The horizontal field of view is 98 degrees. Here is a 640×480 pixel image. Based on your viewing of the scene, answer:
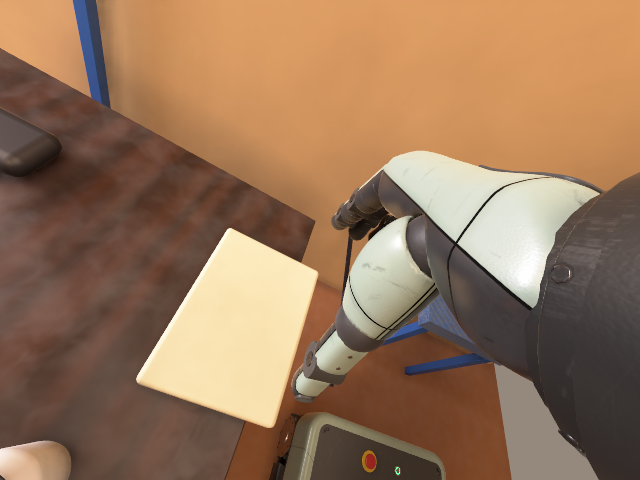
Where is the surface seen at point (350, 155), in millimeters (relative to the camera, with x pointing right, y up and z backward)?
(84, 233, -763)

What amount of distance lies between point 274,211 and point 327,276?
888mm

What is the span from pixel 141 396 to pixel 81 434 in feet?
0.135

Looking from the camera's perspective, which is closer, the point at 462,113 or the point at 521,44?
the point at 521,44

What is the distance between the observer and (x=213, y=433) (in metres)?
0.246

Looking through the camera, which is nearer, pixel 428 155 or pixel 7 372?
pixel 428 155

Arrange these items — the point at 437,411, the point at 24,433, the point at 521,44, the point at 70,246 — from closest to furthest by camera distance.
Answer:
the point at 24,433 < the point at 70,246 < the point at 521,44 < the point at 437,411

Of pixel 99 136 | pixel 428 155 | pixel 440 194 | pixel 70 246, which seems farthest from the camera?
pixel 99 136

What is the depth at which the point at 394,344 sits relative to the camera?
131.9 cm

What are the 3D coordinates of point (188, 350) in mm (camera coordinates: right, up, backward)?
(-121, -102, -256)

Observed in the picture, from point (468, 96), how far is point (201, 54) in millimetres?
614

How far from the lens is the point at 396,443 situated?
2.715ft

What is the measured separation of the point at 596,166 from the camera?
63.4cm

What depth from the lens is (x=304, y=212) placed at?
3.209 ft

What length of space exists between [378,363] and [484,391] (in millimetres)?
668

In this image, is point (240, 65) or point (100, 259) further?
point (240, 65)

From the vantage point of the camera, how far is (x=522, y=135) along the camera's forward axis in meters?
0.621

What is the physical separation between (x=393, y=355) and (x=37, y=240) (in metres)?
1.308

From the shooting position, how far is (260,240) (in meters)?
0.366

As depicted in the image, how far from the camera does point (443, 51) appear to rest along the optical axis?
0.542 m

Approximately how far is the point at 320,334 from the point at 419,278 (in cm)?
115.3

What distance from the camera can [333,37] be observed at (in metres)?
0.567

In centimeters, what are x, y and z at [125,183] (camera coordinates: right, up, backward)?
(-22.5, 6.5, -32.1)
